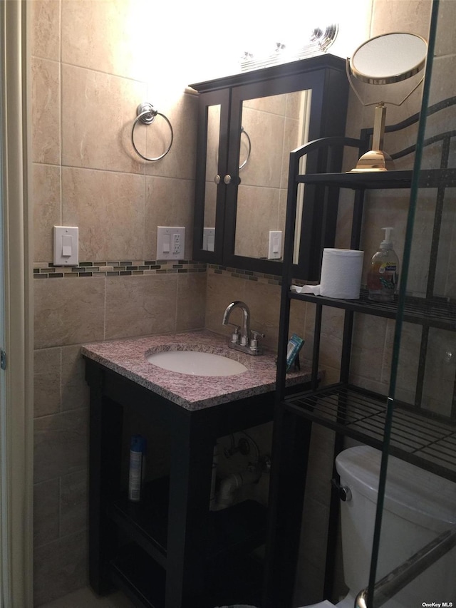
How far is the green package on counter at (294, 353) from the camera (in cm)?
149.5
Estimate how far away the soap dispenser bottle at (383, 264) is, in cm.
121.7
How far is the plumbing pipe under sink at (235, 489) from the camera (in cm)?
181.5
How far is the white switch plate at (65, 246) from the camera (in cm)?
163.0
